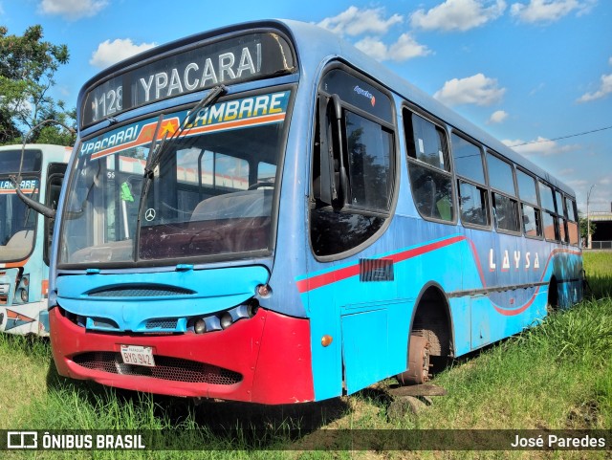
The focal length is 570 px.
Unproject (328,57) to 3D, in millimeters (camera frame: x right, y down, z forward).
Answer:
(160, -1224, 4023)

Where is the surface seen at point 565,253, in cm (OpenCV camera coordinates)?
(544, 50, 1184)

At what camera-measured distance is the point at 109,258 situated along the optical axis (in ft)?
14.0

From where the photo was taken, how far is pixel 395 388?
496 centimetres

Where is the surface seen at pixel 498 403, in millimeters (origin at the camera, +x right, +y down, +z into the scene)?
(1730, 1554, 5078)

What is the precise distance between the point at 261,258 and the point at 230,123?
100 cm

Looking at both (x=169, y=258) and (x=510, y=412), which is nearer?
(x=169, y=258)

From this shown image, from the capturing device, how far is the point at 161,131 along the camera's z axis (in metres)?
4.18

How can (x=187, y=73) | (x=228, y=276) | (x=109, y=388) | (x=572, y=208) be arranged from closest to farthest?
(x=228, y=276) → (x=187, y=73) → (x=109, y=388) → (x=572, y=208)

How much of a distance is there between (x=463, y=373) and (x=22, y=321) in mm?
5620

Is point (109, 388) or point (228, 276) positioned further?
point (109, 388)

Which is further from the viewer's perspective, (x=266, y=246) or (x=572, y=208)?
(x=572, y=208)

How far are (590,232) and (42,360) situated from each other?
2588 inches

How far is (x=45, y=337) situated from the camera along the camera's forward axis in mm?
7879

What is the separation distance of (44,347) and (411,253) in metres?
4.86

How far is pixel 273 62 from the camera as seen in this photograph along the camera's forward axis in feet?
12.7

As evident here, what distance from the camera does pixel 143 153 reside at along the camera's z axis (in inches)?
168

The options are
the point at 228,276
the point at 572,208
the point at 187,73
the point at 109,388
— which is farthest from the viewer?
the point at 572,208

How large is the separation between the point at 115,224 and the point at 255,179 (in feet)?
4.28

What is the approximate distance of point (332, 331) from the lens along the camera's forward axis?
3.72m

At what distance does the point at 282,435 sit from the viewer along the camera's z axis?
4.29m

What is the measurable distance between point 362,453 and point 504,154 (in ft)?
18.7

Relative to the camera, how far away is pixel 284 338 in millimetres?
3393
